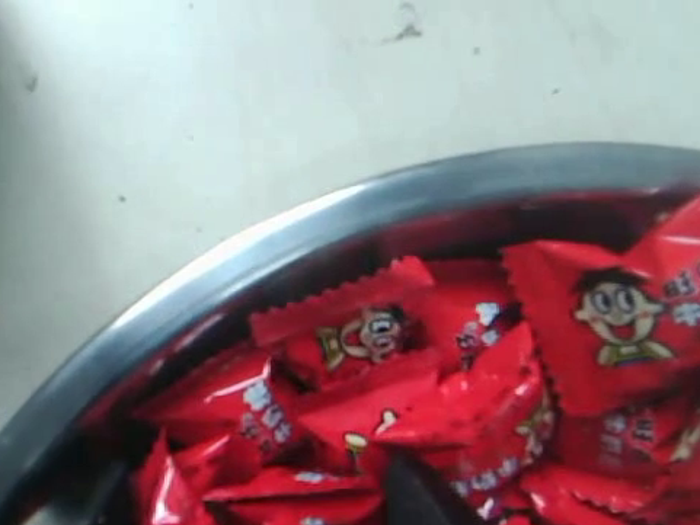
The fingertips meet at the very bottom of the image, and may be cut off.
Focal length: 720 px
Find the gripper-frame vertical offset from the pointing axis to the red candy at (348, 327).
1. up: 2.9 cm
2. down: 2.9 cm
1
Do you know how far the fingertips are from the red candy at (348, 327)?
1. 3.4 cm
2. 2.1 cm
1
